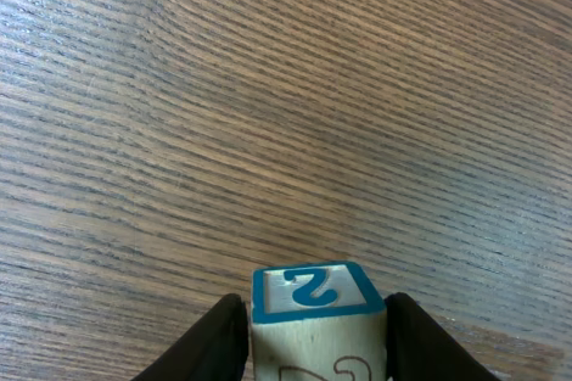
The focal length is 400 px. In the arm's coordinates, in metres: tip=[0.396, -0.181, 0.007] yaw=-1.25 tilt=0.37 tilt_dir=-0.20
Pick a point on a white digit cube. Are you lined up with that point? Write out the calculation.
White digit cube: pixel (317, 303)
Where the gripper would land: (316, 315)
Error right in the image ≈ -0.002 m
Error up in the image ≈ 0.008 m
Image right, in the arm's axes = (cos(yaw), sin(yaw)) = (cos(-1.25), sin(-1.25)) = (0.315, -0.949)
Image up, in the arm's axes = (-sin(yaw), cos(yaw)) = (0.949, 0.315)
Move = error right × image right + error up × image up = -0.002 × (0.315, -0.949) + 0.008 × (0.949, 0.315) = (0.007, 0.004) m
Goal = tip + move = (0.396, -0.181) + (0.007, 0.004) = (0.403, -0.177) m
Length of the move = √(0.007² + 0.004²) = 0.008 m
Lined up (within 0.02 m)? 0.008 < 0.02, so yes
